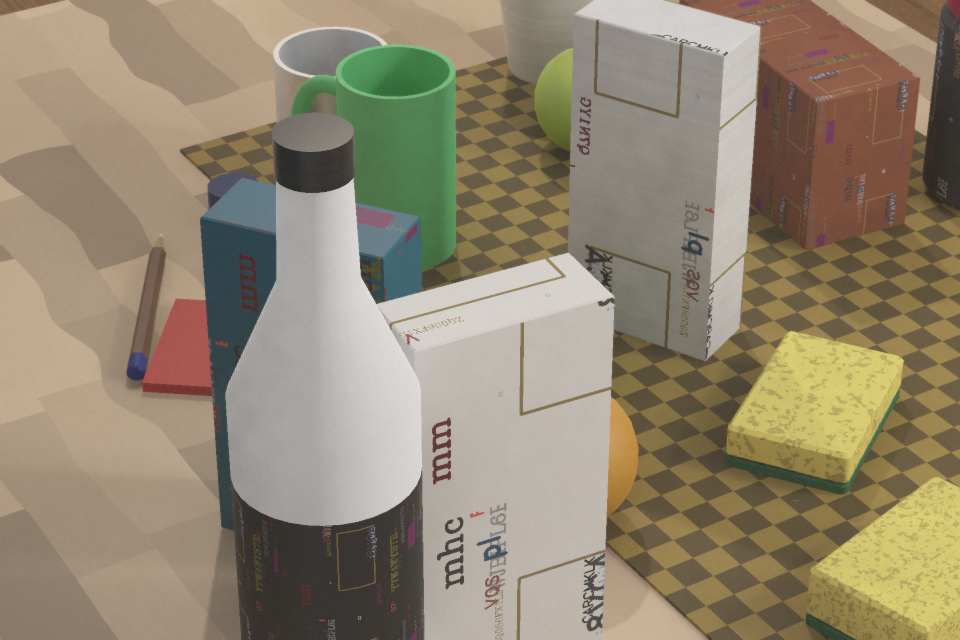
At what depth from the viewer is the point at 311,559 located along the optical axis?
37.65 inches

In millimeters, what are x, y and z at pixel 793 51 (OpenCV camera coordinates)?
(179, -153, 1405)

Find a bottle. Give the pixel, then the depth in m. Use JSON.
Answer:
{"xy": [324, 423], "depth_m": 0.926}

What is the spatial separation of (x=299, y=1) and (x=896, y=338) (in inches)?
21.57

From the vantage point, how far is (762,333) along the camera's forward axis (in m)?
1.333

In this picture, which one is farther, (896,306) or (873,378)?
(896,306)

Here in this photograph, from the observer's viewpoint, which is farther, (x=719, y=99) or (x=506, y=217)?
(x=506, y=217)

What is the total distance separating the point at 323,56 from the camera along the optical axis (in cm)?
146.1

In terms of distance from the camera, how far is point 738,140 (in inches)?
49.50

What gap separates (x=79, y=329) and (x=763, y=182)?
401mm

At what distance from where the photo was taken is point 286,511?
946 mm

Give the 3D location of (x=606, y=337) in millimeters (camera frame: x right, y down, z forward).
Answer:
(53, 7, 1030)

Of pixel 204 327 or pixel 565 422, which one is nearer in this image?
pixel 565 422

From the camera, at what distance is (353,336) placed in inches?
36.42

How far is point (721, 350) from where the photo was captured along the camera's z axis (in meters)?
1.319

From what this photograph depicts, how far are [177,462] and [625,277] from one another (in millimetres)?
259

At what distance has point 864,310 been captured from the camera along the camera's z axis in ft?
4.436

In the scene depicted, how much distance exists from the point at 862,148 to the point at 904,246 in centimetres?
6.6
